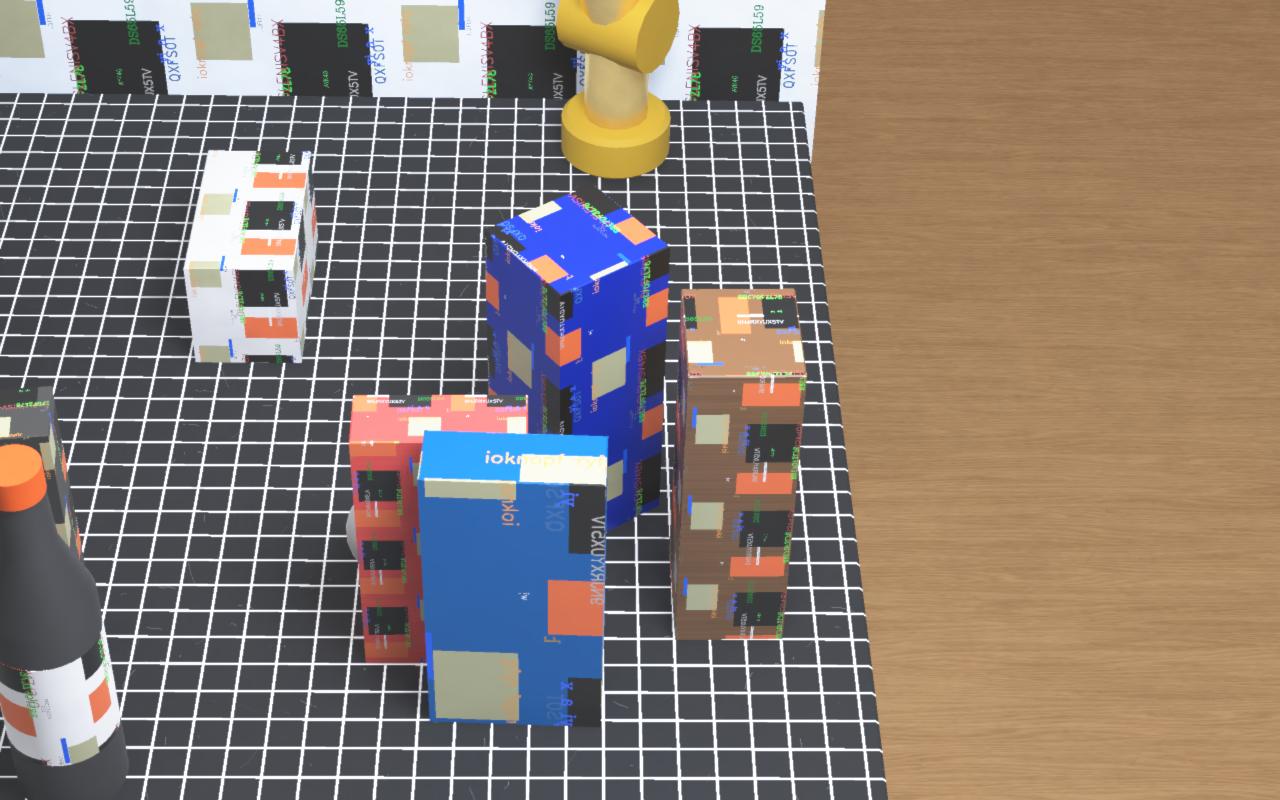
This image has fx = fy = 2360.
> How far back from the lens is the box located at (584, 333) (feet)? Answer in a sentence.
The box located at (584, 333) sits 4.4 feet from the camera.
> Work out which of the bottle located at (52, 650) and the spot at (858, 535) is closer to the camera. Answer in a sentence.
Looking at the bottle located at (52, 650) and the spot at (858, 535), what sits nearer the lens is the bottle located at (52, 650).
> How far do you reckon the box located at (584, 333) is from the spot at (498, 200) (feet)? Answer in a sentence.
The Euclidean distance from the box located at (584, 333) to the spot at (498, 200) measures 1.3 feet.
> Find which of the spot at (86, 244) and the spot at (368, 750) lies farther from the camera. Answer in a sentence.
Between the spot at (86, 244) and the spot at (368, 750), the object deeper in the scene is the spot at (86, 244).
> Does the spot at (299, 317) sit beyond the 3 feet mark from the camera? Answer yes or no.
Yes.
